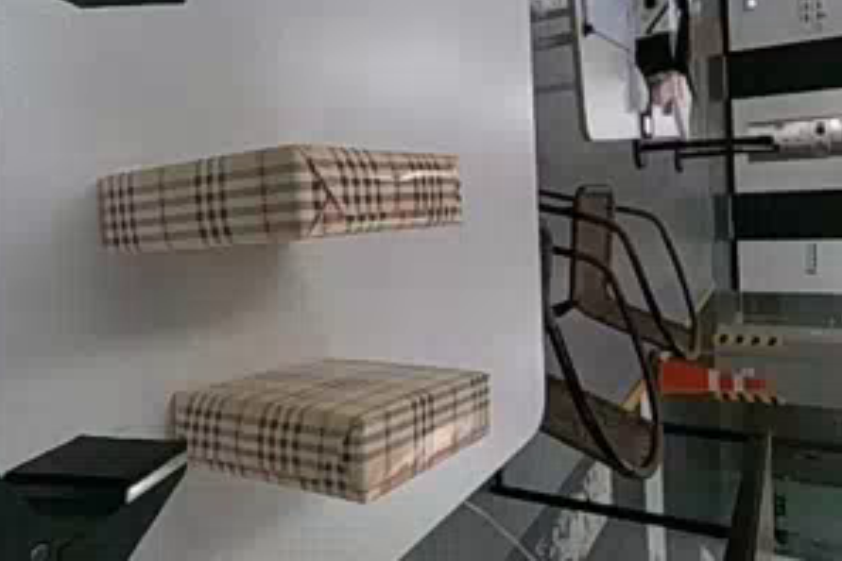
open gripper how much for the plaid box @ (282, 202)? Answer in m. 0.030 m
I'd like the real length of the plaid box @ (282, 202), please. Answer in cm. 14.3 cm
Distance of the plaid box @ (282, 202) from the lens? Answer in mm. 192 mm
